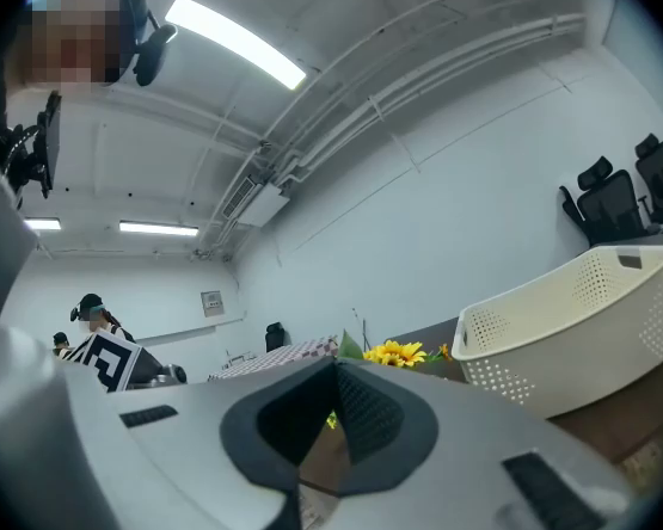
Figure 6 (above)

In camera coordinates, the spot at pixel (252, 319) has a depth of 3.8 m.
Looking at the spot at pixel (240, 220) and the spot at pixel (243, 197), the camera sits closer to the spot at pixel (243, 197).
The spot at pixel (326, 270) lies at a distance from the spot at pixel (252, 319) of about 2.4 m.
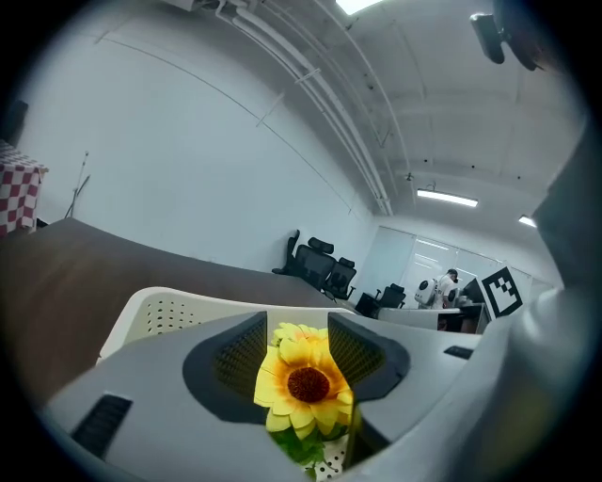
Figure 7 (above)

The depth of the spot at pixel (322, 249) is 1.8 m.
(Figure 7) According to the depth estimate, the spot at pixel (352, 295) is 3.6 m from the camera.
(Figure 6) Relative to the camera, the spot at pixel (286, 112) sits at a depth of 1.5 m.
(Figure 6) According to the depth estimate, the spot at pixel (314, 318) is 2.7 m from the camera.
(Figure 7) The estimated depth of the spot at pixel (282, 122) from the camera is 1.5 m.
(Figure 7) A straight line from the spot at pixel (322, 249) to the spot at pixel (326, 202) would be 1.1 m long.
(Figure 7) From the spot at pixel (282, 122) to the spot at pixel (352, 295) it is 4.0 m.
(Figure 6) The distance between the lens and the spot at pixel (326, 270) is 2.6 m.
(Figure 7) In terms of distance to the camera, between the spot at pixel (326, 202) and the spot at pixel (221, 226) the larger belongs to the spot at pixel (326, 202).
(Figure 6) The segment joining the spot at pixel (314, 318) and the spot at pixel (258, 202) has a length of 2.0 m.
